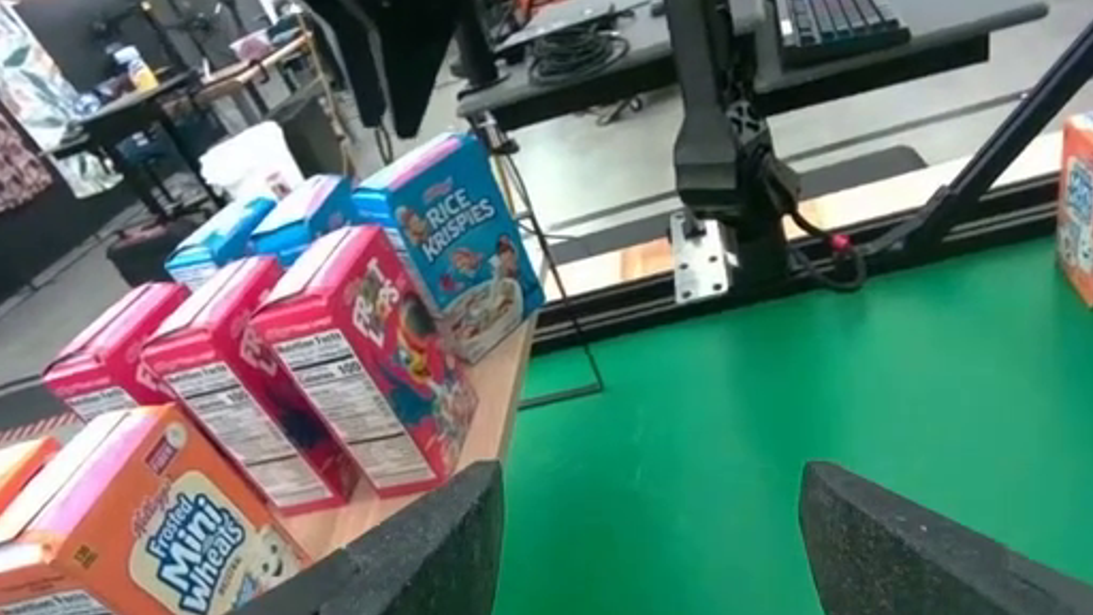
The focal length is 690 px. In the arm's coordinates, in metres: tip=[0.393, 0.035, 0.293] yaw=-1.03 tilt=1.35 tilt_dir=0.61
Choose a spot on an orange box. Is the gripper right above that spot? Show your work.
Orange box: at (137, 541)
Going straight down, the gripper lands: below the image
Gap right in the image ≈ -0.191 m
Gap up in the image ≈ 0.083 m
Image right, in the arm's axes = (cos(yaw), sin(yaw)) = (cos(-1.03), sin(-1.03)) = (0.515, -0.857)
Image up, in the arm's axes = (-sin(yaw), cos(yaw)) = (0.857, 0.515)
Move = gap right × image right + gap up × image up = -0.191 × (0.515, -0.857) + 0.083 × (0.857, 0.515) = (-0.027, 0.206) m
New position = tip + move = (0.393, 0.035) + (-0.027, 0.206) = (0.366, 0.241) m
Distance to move = √((-0.027)² + 0.206²) = 0.208 m
Lined up (within 0.02 m)? 0.208 ≥ 0.02, so no
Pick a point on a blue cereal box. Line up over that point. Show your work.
Blue cereal box: at (430, 195)
Going straight down, the gripper lands: below the image
Gap right in the image ≈ -0.117 m
Gap up in the image ≈ 0.307 m
Image right, in the arm's axes = (cos(yaw), sin(yaw)) = (cos(-1.03), sin(-1.03)) = (0.515, -0.857)
Image up, in the arm's axes = (-sin(yaw), cos(yaw)) = (0.857, 0.515)
Move = gap right × image right + gap up × image up = -0.117 × (0.515, -0.857) + 0.307 × (0.857, 0.515) = (0.203, 0.258) m
New position = tip + move = (0.393, 0.035) + (0.203, 0.258) = (0.596, 0.293) m
Distance to move = √(0.203² + 0.258²) = 0.328 m
Already lined up (within 0.02 m)? 0.328 ≥ 0.02, so no
